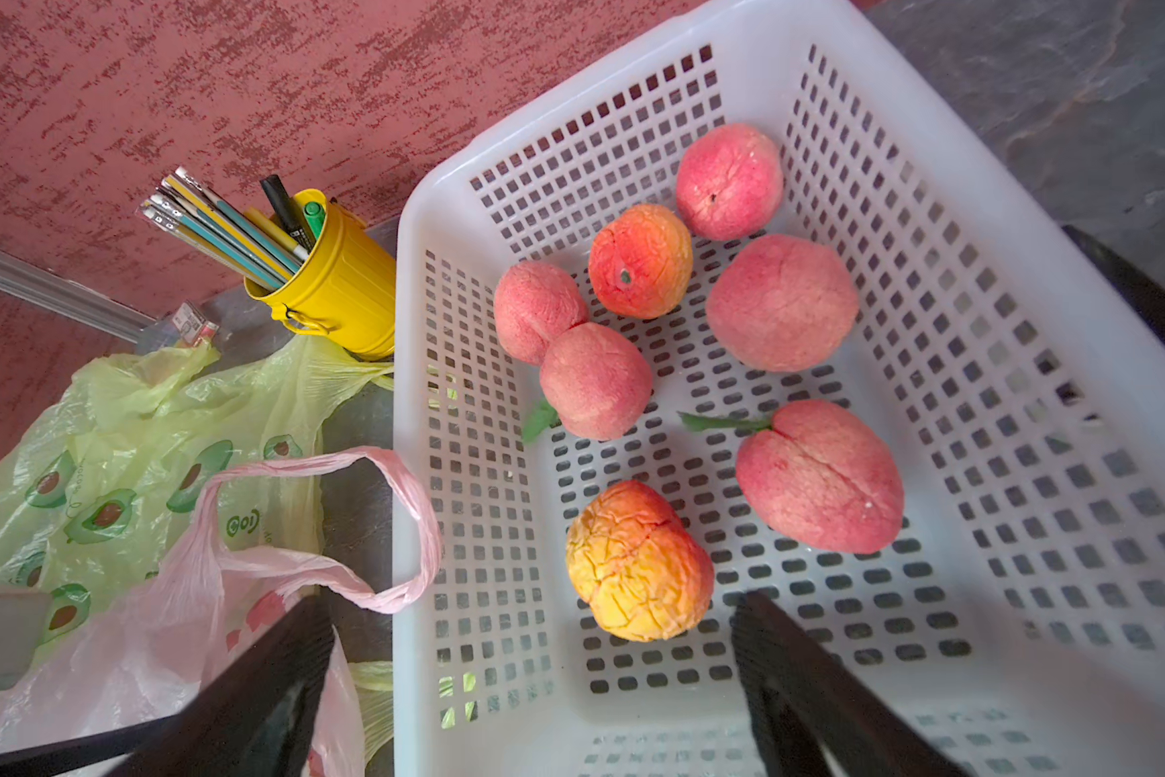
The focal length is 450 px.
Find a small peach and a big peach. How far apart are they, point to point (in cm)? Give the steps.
Small peach: at (539, 305), depth ~ 28.1 cm
Big peach: at (596, 375), depth ~ 24.8 cm
Difference in the image plane ~ 5.0 cm
Depth difference = 28.1 - 24.8 = 3.3 cm
Distance = sqrt(difference in the image plane**2 + depth difference**2) = sqrt(5.0**2 + 3.3**2) = 6.0 cm
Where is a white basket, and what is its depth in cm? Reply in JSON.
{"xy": [1004, 624], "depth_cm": 18.1}
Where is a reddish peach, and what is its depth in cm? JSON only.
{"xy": [731, 170], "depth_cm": 25.8}
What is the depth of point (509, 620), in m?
0.236
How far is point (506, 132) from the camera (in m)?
0.294
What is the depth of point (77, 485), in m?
0.421
